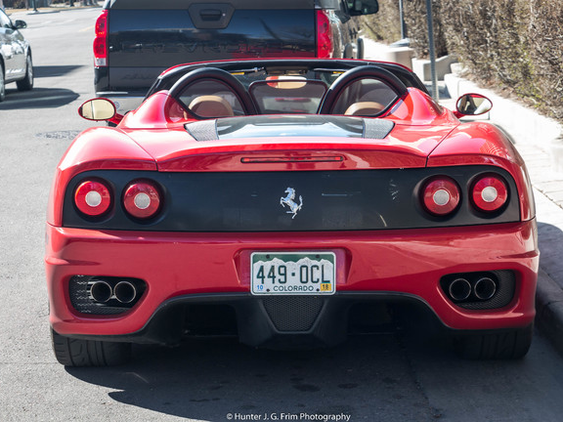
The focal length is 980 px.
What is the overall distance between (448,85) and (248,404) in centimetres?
1201

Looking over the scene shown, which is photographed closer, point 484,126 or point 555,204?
point 484,126

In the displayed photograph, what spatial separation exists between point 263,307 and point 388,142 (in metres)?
0.80

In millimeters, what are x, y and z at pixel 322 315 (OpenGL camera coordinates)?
(154, -395, -3698)

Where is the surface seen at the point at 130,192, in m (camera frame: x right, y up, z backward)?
(-0.58, 0.07, -3.73)

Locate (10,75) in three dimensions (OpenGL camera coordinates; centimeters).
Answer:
(-473, 236, -1705)

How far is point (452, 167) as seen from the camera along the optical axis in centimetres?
374

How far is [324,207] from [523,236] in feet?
2.61

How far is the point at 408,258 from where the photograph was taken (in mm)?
3657

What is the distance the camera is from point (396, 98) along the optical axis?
15.9ft

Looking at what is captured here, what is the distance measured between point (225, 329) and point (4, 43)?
14.1 metres

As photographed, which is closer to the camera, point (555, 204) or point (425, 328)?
point (425, 328)

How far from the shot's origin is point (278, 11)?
374 inches

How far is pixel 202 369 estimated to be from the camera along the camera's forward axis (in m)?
4.21

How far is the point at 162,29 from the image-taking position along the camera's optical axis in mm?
9282

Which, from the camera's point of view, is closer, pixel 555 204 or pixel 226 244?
pixel 226 244

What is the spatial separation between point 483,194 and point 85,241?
1.54 meters

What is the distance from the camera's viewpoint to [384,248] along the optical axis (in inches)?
143

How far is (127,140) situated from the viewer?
394 cm

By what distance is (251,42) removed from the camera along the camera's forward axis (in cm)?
949

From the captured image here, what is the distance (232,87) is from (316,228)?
135 cm
